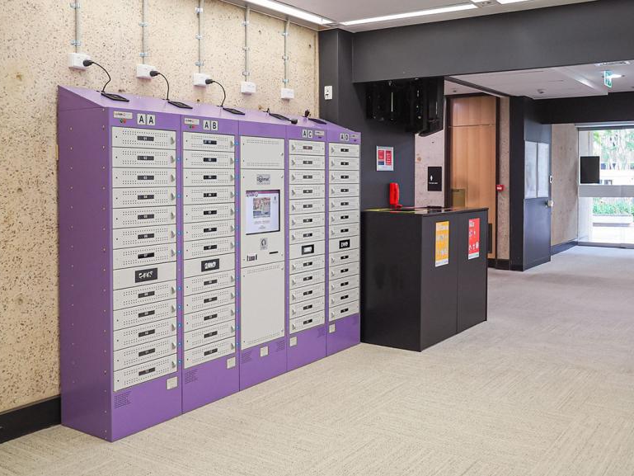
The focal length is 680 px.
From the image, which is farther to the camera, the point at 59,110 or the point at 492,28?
the point at 492,28

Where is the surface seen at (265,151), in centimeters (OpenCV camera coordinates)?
(-35, -58, 453)

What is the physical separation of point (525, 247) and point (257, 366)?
6.50m

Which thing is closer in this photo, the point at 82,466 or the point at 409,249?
the point at 82,466

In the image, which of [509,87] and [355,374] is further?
[509,87]

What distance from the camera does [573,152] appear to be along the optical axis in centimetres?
1281

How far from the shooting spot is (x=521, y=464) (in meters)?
3.32

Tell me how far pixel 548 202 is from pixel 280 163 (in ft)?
23.9

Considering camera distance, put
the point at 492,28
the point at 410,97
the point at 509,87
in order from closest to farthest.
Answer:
1. the point at 492,28
2. the point at 410,97
3. the point at 509,87

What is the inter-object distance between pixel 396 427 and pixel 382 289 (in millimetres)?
1922

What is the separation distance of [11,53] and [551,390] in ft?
12.6

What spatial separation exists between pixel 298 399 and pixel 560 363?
7.01ft

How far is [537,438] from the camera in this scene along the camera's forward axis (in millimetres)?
3647

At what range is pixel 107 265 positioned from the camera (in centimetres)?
353

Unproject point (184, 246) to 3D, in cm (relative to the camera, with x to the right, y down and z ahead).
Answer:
(-77, 5, 395)

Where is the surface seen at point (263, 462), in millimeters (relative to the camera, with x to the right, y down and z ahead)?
(-265, 1109, 3347)

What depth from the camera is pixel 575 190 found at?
13.0 m

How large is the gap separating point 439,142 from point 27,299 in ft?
24.8

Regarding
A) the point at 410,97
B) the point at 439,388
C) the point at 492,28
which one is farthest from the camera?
the point at 410,97

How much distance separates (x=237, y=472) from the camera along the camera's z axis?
3234 mm

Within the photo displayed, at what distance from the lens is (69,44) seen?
3824 mm

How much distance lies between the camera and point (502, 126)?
9997 millimetres

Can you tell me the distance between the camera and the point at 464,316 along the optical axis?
6151mm
